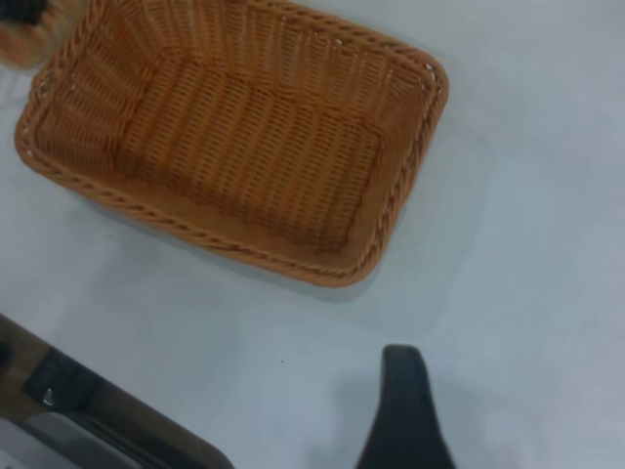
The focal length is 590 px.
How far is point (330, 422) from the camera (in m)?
0.483
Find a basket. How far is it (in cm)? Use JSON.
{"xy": [261, 129], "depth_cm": 52.8}
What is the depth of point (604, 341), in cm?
49.3
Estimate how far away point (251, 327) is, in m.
0.502
